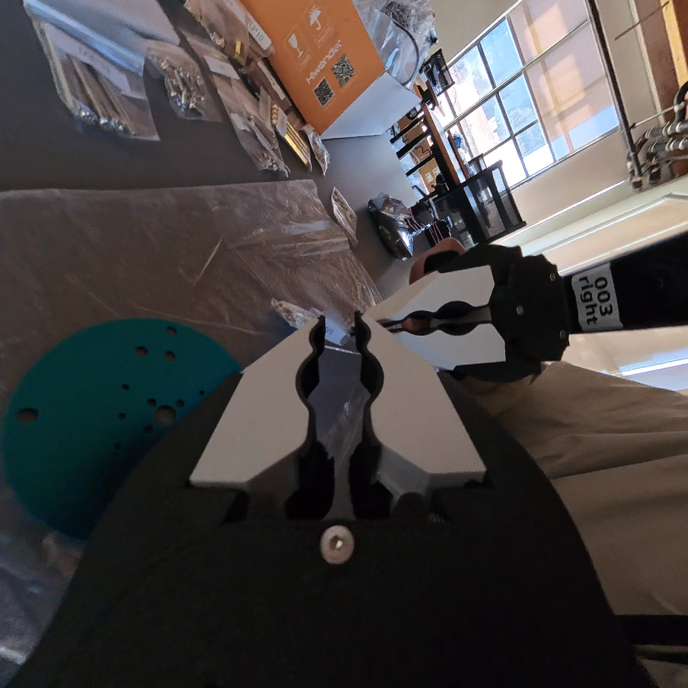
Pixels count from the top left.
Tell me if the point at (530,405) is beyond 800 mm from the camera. No.
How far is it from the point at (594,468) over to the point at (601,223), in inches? approx 219.1 in
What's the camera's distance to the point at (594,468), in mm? About 286 mm.
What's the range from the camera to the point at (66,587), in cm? The depth is 7.9 cm.
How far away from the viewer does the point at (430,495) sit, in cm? Roughly 6.3 cm.
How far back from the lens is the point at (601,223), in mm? About 4190 mm.
